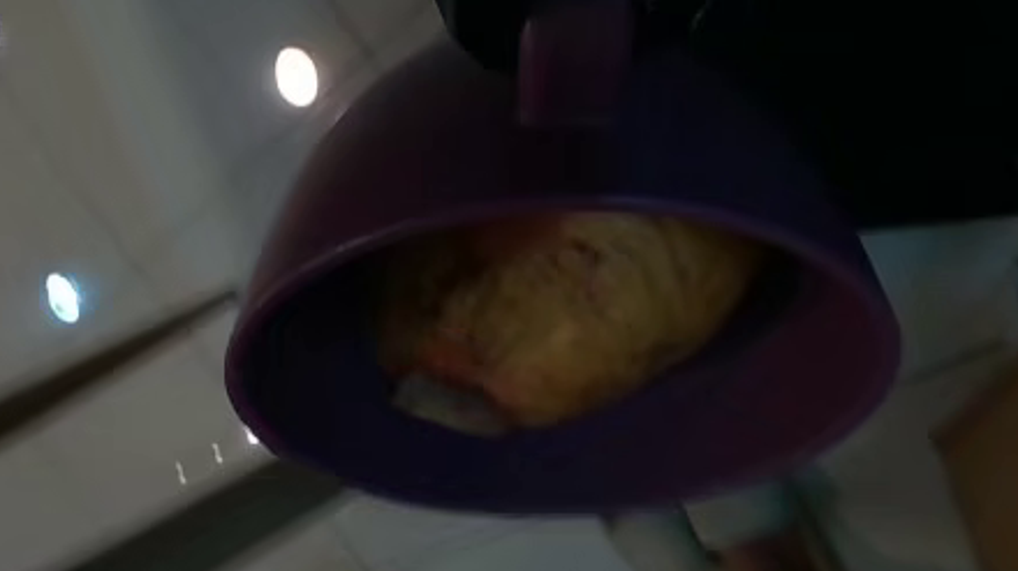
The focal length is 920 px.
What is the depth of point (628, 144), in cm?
10.7
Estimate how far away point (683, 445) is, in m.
0.193
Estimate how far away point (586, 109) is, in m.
0.099
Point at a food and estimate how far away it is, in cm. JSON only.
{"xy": [554, 310], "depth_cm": 14.6}
